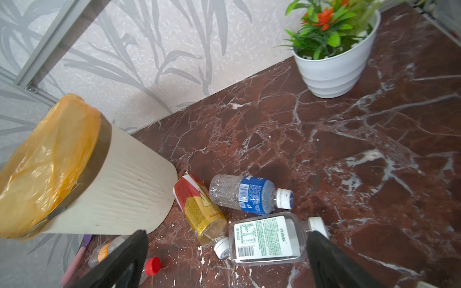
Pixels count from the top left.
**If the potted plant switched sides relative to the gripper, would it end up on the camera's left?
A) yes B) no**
A

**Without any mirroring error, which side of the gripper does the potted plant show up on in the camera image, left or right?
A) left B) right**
B

